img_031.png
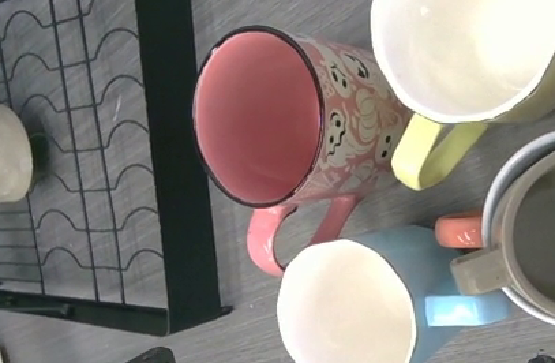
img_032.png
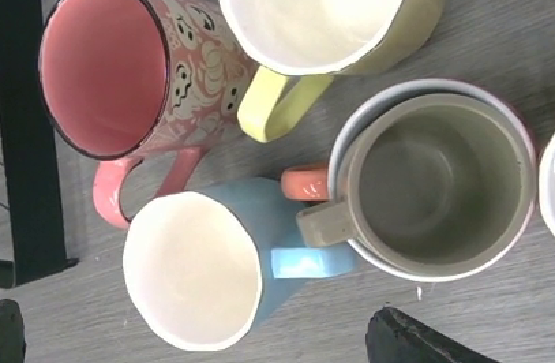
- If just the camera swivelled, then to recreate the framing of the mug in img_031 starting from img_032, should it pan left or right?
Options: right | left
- left
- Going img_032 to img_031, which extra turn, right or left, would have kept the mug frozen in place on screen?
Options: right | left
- right
